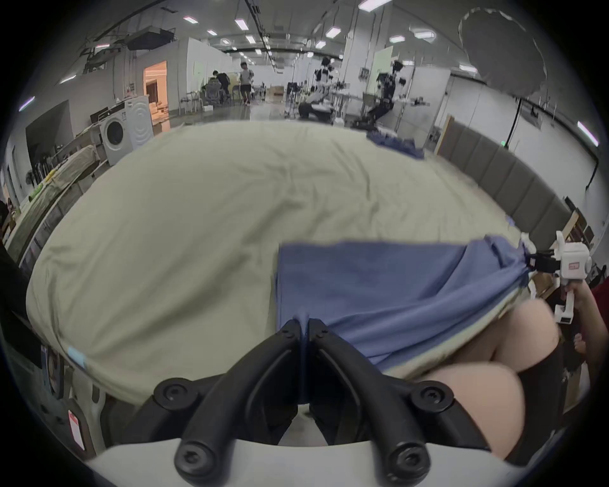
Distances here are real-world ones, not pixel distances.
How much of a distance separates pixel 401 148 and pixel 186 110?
22.697 feet

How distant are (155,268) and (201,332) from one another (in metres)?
0.11

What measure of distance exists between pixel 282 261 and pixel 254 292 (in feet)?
0.16

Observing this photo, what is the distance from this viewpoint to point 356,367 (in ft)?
0.20

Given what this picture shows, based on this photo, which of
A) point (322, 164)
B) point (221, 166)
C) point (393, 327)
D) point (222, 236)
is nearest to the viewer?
point (393, 327)

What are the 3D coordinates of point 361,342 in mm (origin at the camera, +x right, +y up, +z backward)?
(48, -84, -134)

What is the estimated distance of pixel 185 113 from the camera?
4135 mm

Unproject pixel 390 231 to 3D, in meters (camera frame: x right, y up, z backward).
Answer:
(0.145, 0.021, -0.280)

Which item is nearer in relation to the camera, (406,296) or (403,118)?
(406,296)

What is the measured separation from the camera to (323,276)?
0.18m

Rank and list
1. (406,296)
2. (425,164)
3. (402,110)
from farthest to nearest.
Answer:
(402,110), (425,164), (406,296)

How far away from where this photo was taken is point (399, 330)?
13.8 cm

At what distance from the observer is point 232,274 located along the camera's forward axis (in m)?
0.19

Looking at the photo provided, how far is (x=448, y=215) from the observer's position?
1.222 ft

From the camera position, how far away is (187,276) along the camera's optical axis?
0.581ft

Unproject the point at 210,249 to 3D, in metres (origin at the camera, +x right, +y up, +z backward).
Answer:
(-0.119, -0.007, -0.208)

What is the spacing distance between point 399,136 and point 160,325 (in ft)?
13.44

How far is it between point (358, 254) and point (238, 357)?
0.566 ft

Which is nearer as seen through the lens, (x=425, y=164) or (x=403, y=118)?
(x=425, y=164)

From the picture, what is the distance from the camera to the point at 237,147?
18.66 inches

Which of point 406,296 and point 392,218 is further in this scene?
point 392,218

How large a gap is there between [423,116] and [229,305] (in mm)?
3608

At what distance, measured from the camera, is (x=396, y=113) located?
2.79 meters
